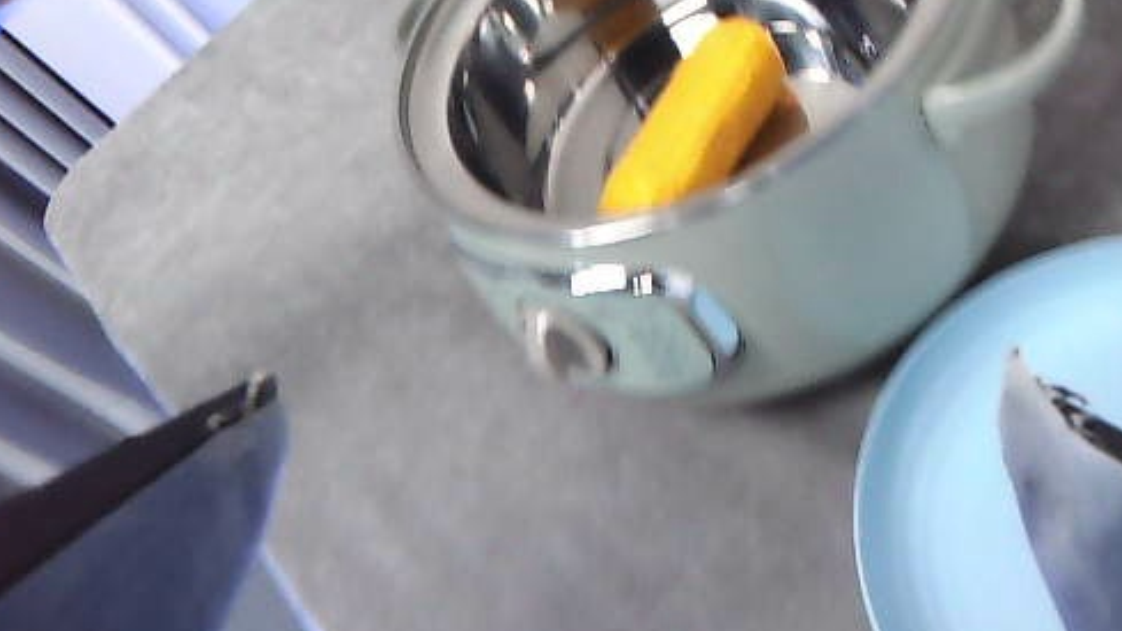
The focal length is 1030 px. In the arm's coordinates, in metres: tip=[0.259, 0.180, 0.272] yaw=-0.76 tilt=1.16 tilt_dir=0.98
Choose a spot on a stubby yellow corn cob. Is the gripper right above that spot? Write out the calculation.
Stubby yellow corn cob: at (717, 97)
Where the gripper would land: below the image
Gap right in the image ≈ -0.031 m
Gap up in the image ≈ 0.248 m
Image right, in the arm's axes = (cos(yaw), sin(yaw)) = (cos(-0.76), sin(-0.76)) = (0.725, -0.689)
Image up, in the arm's axes = (-sin(yaw), cos(yaw)) = (0.689, 0.725)
Move = gap right × image right + gap up × image up = -0.031 × (0.725, -0.689) + 0.248 × (0.689, 0.725) = (0.148, 0.201) m
Target = tip + move = (0.259, 0.180) + (0.148, 0.201) = (0.407, 0.381) m
Length of the move = √(0.148² + 0.201²) = 0.250 m
Lined up (within 0.02 m)? 0.250 ≥ 0.02, so no
